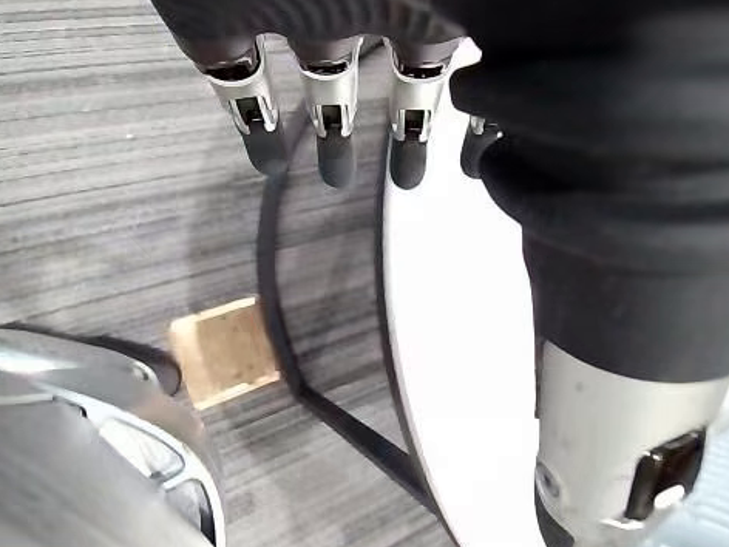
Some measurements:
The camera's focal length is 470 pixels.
In terms of distance to the camera, between the small wooden block at <227, 348> and the point at <402, 278> the larger belongs to the small wooden block at <227, 348>.
The scene depth at the point at <351, 487> is 0.64 metres.
Measured point to point, the point at <572, 424> and the small wooden block at <227, 348> are 0.55 metres apart.
Of the point at <348, 144> and the point at <351, 28>, the one sitting further away is the point at <348, 144>.
As the crow flies, the point at <351, 28> to the point at <402, 278> is 0.18 metres.
